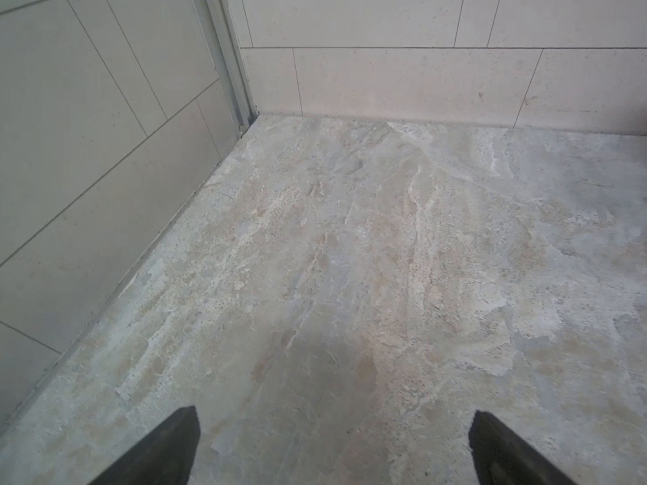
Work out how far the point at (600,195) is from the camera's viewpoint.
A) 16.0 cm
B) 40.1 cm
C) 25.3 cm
C) 25.3 cm
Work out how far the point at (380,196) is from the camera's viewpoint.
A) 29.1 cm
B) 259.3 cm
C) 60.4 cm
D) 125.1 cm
A) 29.1 cm
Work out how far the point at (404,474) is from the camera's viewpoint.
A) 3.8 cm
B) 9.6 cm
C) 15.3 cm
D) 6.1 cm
C) 15.3 cm
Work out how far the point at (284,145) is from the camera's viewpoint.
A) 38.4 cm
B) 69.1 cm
A) 38.4 cm
